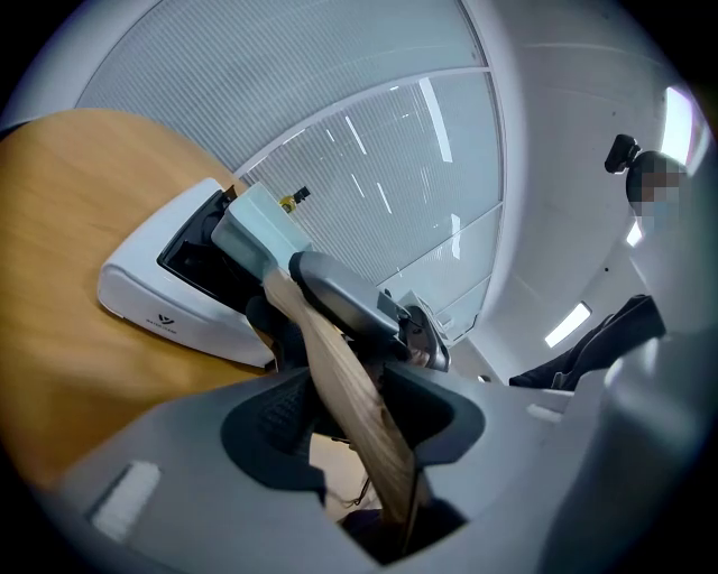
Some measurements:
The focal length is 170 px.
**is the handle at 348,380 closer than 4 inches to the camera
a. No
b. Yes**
b.

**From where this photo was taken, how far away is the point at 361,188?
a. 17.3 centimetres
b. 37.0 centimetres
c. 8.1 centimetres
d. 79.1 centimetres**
d.

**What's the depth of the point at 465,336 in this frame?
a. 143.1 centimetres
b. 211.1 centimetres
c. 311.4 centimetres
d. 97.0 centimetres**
c.

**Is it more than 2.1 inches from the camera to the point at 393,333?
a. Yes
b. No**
a.

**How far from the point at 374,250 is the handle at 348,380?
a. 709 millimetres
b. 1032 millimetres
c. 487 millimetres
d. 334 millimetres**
b.

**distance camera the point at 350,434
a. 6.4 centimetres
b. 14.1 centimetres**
a.

